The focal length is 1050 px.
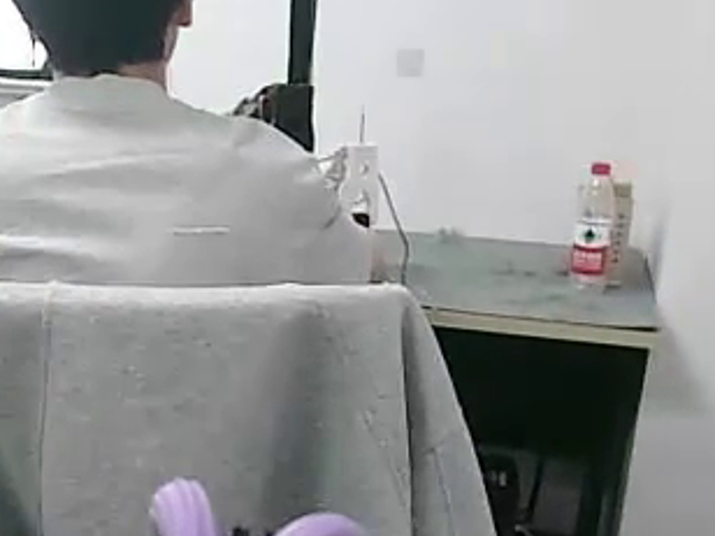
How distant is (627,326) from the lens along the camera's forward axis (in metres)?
1.698

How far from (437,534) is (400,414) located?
10.0 cm

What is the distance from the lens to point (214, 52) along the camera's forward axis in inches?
90.34

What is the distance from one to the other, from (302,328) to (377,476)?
0.406ft

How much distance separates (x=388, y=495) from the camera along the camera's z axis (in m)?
0.766

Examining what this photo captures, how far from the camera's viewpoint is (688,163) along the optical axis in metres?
1.759

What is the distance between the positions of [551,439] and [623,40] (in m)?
0.772

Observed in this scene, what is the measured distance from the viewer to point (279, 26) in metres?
2.258

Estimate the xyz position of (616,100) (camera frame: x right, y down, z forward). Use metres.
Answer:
(0.499, -0.321, 2.099)

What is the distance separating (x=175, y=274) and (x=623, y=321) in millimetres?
1010

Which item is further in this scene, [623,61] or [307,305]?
[623,61]

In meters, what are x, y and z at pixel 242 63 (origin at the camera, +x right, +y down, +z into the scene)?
(-0.249, -0.439, 2.287)

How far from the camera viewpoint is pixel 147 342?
0.729m

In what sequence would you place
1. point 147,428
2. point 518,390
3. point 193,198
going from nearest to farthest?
point 147,428 → point 193,198 → point 518,390

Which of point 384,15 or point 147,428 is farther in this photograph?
point 384,15

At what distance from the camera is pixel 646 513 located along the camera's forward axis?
183.9cm

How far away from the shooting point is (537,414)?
6.479 feet

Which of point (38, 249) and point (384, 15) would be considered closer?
point (38, 249)

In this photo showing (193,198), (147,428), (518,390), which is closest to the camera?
(147,428)

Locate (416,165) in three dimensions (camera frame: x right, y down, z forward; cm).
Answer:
(12.4, -21.5, 225.0)

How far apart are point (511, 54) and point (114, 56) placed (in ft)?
4.194

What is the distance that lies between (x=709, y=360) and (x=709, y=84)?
0.447m

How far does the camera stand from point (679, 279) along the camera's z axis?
1778mm
